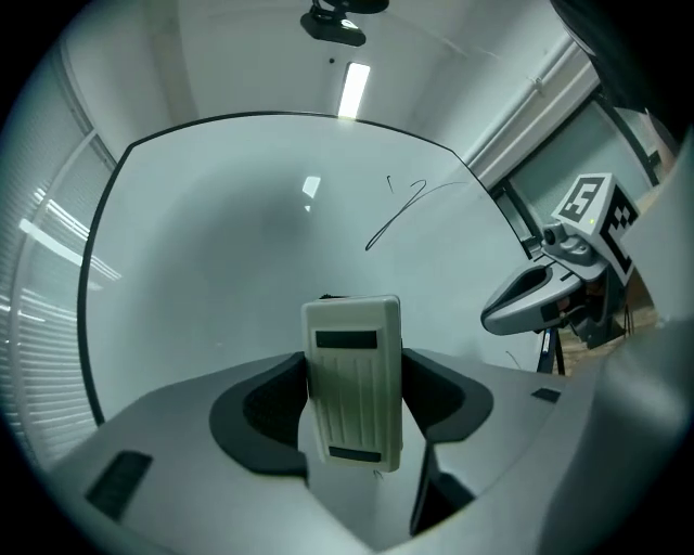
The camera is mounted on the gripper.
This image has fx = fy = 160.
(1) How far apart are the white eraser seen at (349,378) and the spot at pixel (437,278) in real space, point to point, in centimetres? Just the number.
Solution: 23.0
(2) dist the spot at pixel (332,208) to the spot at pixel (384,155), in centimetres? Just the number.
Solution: 26.9
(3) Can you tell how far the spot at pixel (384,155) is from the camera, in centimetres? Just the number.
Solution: 35.1
